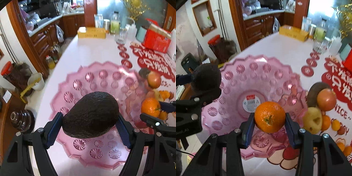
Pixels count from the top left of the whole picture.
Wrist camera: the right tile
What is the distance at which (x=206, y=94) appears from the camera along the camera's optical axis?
94mm

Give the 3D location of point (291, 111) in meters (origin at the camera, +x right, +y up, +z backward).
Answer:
(0.063, -0.055, -0.178)

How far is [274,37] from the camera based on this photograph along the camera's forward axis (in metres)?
0.440

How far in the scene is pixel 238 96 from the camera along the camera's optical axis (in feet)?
0.839

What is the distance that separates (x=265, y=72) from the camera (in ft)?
0.838

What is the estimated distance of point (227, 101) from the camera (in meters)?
0.237

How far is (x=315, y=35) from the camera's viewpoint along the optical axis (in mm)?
386

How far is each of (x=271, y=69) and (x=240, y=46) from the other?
1.149 meters

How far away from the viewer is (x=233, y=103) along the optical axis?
0.243 meters

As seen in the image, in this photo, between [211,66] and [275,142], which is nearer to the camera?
[211,66]

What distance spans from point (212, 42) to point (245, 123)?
121.0 centimetres

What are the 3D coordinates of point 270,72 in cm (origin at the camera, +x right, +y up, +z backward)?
(2.0, 4.8, -24.8)

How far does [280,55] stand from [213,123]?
1.178 ft

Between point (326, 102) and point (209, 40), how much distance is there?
1.403 m

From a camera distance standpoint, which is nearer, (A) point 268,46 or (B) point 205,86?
(B) point 205,86

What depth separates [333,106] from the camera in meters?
0.170

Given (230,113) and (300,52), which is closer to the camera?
(230,113)
